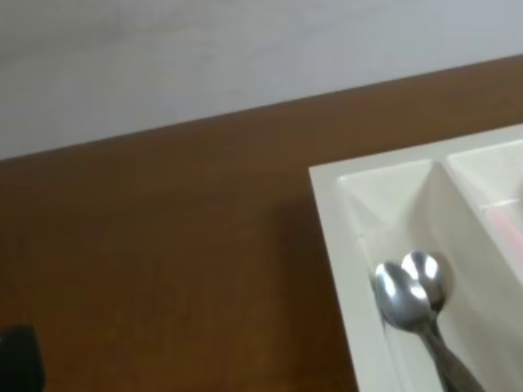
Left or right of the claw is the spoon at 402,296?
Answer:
Right, I think.
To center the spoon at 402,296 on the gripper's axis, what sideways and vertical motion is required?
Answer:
You'd move 6.6 centimetres right and 13.3 centimetres down.
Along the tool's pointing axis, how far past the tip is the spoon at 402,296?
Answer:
17.0 centimetres along the approach axis.
